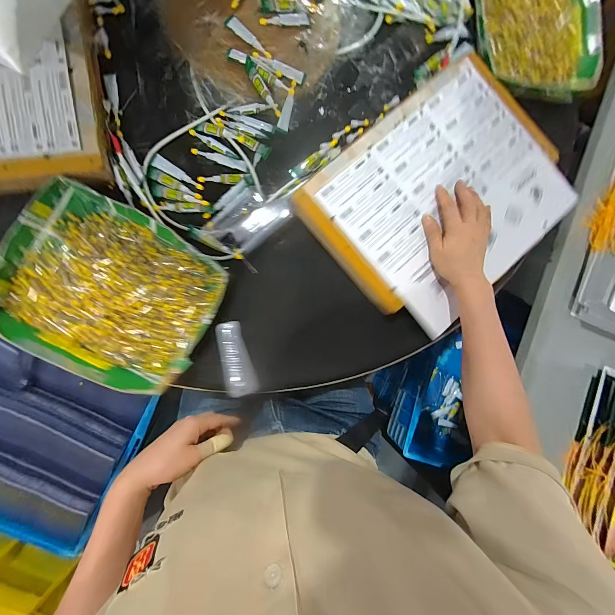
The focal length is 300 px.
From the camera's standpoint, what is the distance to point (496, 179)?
45.7cm

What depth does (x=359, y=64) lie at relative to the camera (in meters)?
0.483

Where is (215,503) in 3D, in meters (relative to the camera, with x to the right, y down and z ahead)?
(-0.074, 0.157, 0.237)

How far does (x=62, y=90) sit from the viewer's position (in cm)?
37.6

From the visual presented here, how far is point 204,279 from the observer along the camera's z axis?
0.415 m

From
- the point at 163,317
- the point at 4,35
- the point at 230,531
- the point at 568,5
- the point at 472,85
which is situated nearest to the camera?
the point at 230,531

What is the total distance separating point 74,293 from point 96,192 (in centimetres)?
13.4

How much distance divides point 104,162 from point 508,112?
1.976 ft

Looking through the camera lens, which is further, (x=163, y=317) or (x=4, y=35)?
(x=163, y=317)

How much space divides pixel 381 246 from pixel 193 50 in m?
0.405

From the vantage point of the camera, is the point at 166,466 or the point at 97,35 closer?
the point at 166,466

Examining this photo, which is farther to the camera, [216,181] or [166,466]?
[216,181]

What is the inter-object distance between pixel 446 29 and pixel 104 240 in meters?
0.630

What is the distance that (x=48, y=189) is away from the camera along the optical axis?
376 mm

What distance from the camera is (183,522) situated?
0.720 feet

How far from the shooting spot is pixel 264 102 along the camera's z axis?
1.457ft

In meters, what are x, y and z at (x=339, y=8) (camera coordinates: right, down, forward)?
(0.052, -0.480, 0.474)

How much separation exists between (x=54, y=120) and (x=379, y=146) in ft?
1.414

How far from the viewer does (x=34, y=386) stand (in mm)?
532

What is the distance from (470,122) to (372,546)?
0.562 metres

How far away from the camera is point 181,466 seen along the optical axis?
1.095 feet

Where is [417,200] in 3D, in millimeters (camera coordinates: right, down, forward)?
(163, -159, 438)

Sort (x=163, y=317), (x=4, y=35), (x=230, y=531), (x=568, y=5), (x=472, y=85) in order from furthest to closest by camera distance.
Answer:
(x=568, y=5)
(x=472, y=85)
(x=163, y=317)
(x=4, y=35)
(x=230, y=531)
